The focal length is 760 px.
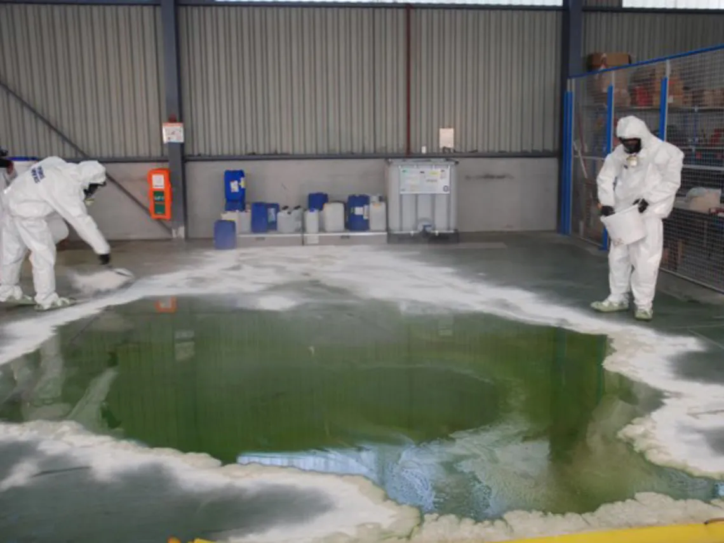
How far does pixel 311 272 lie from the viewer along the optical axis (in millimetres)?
9844

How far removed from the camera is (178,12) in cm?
1217

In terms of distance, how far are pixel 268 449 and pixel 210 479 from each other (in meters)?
0.48

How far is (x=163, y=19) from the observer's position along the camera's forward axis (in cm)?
1194

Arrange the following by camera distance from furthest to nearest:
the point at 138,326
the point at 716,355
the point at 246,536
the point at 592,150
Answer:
the point at 592,150 → the point at 138,326 → the point at 716,355 → the point at 246,536

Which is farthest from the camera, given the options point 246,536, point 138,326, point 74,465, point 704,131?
point 704,131

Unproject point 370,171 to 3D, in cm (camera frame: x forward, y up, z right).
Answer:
(1281, 168, 14)

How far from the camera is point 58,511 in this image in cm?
388

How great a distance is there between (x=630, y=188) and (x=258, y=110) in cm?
708

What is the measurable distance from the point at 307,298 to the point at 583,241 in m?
5.47

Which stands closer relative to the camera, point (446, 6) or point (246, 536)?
point (246, 536)

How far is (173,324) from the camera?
24.3 feet

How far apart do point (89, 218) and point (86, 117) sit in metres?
5.53

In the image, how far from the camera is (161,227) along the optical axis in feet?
41.8

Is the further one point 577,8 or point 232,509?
point 577,8

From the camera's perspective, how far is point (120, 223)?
12648 millimetres

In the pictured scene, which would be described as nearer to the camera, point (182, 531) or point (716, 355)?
point (182, 531)

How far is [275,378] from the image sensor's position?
584cm

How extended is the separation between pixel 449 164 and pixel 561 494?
27.7 ft

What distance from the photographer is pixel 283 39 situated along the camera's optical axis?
12.3m

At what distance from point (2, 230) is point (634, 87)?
7928 millimetres

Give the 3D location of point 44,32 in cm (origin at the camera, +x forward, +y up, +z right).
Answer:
(1201, 377, -501)

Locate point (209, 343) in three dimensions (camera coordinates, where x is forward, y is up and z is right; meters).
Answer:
(6.77, -0.64, -1.36)
